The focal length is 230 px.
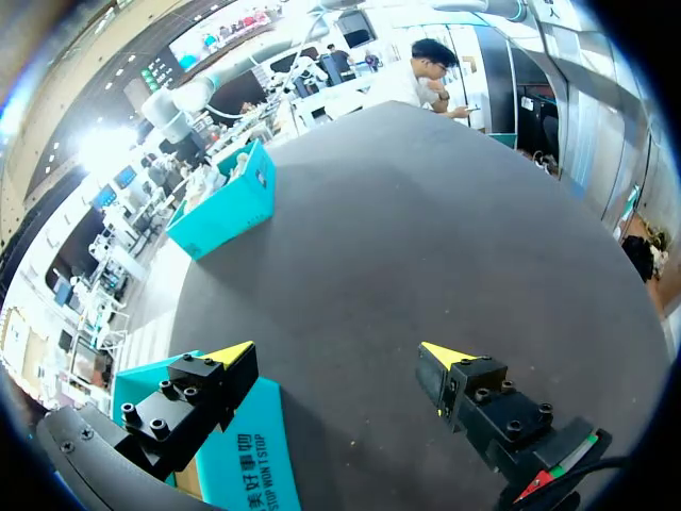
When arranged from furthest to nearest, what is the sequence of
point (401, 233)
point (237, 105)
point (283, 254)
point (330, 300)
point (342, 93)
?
1. point (237, 105)
2. point (342, 93)
3. point (283, 254)
4. point (401, 233)
5. point (330, 300)

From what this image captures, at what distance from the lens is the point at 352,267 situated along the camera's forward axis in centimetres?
35.8

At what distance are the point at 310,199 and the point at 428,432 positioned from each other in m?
0.521

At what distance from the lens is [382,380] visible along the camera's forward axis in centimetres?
23.6

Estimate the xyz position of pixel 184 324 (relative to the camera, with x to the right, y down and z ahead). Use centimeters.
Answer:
(-37.0, 15.3, 43.6)

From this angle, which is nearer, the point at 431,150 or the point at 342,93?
the point at 431,150

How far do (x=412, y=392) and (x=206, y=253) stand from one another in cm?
62.4

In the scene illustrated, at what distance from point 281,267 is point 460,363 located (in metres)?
0.385

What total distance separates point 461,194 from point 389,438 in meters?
0.408

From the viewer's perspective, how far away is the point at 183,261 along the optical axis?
246.6 cm

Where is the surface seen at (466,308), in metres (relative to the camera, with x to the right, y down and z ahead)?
(0.163, 0.060, 0.249)

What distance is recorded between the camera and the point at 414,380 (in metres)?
0.221

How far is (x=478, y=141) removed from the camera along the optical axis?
17.93 inches

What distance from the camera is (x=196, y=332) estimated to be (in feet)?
1.322

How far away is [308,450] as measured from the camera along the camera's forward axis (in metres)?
0.203

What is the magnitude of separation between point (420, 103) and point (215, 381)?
1427 mm

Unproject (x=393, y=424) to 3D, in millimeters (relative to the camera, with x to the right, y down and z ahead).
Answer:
(61, 182, 198)

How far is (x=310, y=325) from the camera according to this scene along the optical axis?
0.321 meters

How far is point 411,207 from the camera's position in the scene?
394mm

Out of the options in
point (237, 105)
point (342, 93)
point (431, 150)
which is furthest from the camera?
point (237, 105)

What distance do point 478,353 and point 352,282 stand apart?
8.15 inches

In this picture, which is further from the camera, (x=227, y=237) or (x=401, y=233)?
(x=227, y=237)

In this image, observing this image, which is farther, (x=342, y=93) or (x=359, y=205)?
(x=342, y=93)
